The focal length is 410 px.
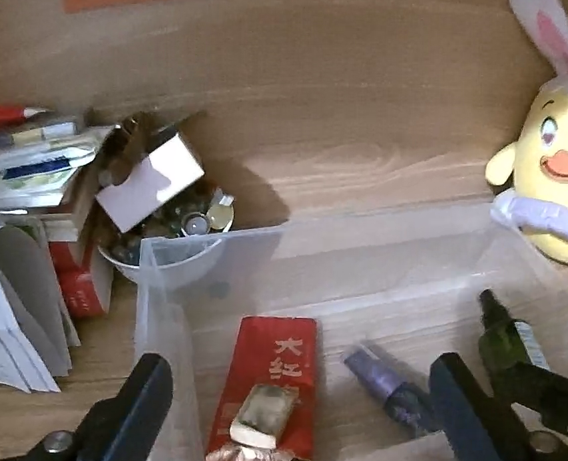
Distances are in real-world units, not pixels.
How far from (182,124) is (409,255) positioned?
0.209 metres

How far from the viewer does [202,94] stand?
1.021ft

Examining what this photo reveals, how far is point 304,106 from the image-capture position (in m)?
0.337

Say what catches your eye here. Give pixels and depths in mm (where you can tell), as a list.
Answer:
- red packet (279,375): 246 mm
- green spray bottle (502,338): 233 mm
- purple spray bottle (385,395): 221 mm
- clear plastic bin (169,289)
- small pale block (266,412): 196 mm

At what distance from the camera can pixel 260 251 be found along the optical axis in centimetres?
26.7

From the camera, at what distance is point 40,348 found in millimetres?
219

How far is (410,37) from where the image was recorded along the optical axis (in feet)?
1.033

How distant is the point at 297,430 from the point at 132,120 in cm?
23.1

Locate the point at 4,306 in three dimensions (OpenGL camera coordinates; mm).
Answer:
(-153, -39, -182)

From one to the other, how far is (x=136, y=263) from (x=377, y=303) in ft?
0.597

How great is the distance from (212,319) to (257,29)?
0.731 feet

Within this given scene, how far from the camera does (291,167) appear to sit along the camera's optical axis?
368 millimetres

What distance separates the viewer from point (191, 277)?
0.882 ft

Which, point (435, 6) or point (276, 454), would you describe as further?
point (435, 6)

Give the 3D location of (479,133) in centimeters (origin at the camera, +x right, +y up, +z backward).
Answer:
(20.3, 10.4, -38.6)

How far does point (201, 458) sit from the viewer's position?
20.0 cm

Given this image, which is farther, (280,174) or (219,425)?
(280,174)

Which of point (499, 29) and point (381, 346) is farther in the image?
point (499, 29)
